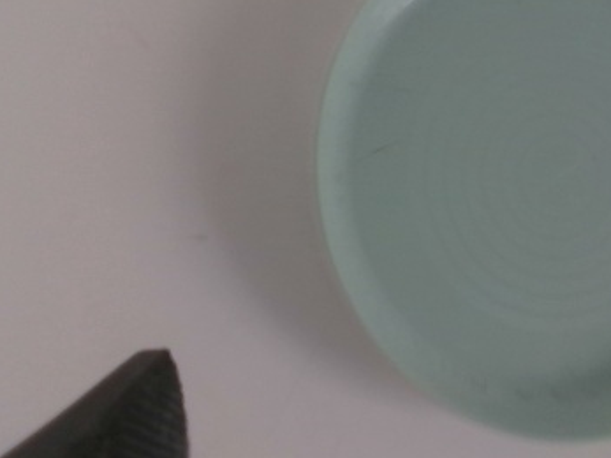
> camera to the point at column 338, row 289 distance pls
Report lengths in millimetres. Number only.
261
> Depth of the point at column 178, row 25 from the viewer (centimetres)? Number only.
26.7
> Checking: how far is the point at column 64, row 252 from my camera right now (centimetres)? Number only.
25.9
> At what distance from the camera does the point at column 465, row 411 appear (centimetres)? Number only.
25.3
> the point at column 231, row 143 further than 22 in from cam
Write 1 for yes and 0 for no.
0
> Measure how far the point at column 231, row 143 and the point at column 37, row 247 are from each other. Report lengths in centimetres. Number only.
6.7
